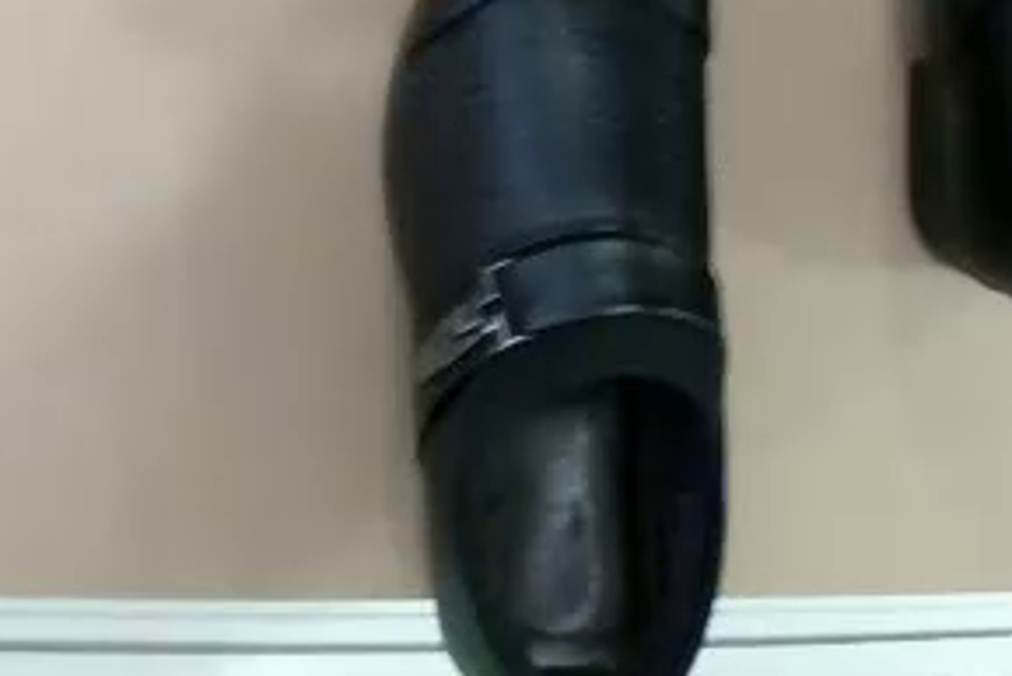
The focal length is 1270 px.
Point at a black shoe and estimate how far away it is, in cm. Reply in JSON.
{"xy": [548, 110], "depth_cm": 31.9}
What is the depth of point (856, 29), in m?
0.395
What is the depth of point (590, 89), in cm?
31.9
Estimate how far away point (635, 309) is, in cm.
30.3
